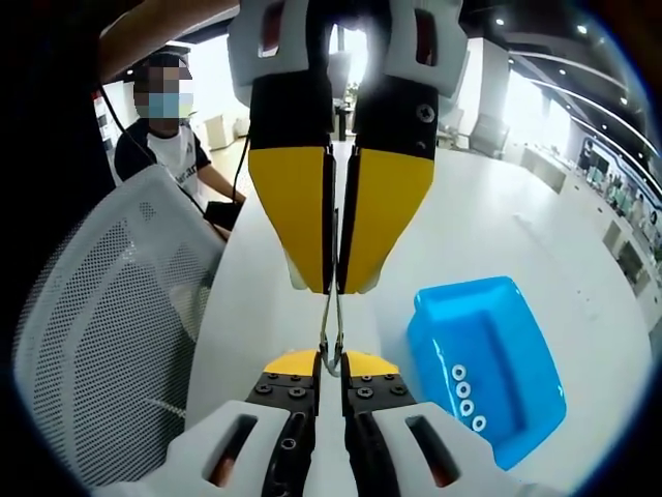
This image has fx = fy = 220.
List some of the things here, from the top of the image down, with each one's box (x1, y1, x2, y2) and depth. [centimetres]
gray office chair: [469, 114, 510, 158], 170.8 cm
white ring: [452, 364, 467, 381], 15.5 cm
white ring: [456, 381, 471, 399], 14.1 cm
white ring: [459, 400, 475, 417], 12.7 cm

